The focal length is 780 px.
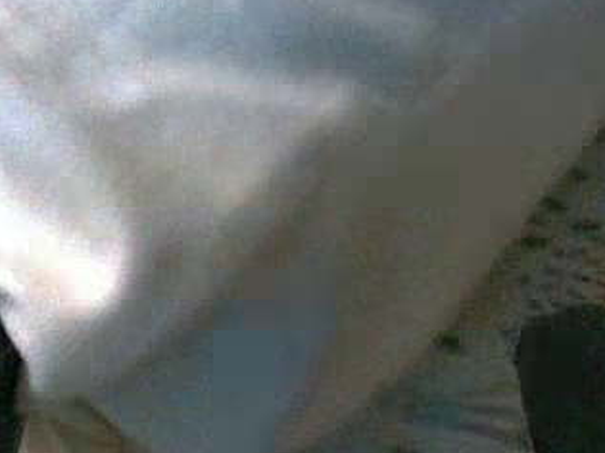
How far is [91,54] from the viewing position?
7.2 centimetres

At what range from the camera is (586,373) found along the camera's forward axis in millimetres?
89

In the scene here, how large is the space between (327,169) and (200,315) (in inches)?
0.75

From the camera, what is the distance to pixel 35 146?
0.07 metres

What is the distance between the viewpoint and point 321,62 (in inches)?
3.04

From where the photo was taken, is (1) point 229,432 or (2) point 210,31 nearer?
(2) point 210,31

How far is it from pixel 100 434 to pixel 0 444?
0.044 feet

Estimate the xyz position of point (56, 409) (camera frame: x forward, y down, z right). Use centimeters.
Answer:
(8.1, 2.0, -2.7)

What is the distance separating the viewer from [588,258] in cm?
18.4

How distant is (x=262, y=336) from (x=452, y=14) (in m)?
0.04

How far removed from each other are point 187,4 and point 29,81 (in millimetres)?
16

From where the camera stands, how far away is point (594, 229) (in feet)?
0.62

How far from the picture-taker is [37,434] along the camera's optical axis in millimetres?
84

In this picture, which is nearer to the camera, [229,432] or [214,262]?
[214,262]

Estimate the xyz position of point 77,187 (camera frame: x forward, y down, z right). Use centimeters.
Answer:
(6.9, -0.4, -2.0)

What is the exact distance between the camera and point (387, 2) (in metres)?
0.08

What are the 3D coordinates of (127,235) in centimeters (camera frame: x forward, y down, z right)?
(6.8, 0.1, -1.5)

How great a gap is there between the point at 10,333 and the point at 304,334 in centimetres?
3.7

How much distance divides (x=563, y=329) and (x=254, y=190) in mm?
46

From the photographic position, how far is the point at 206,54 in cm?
7.3

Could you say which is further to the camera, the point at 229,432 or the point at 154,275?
the point at 229,432
